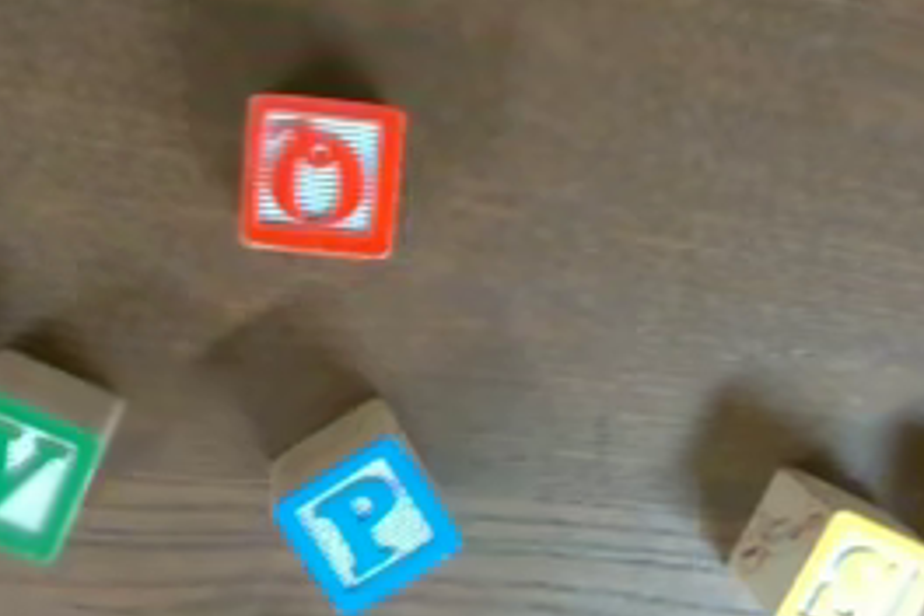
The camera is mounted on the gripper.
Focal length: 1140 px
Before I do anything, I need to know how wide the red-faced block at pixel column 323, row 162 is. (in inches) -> roughly 1.2 inches
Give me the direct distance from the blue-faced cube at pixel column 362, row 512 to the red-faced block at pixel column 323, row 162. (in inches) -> roughly 2.9 inches
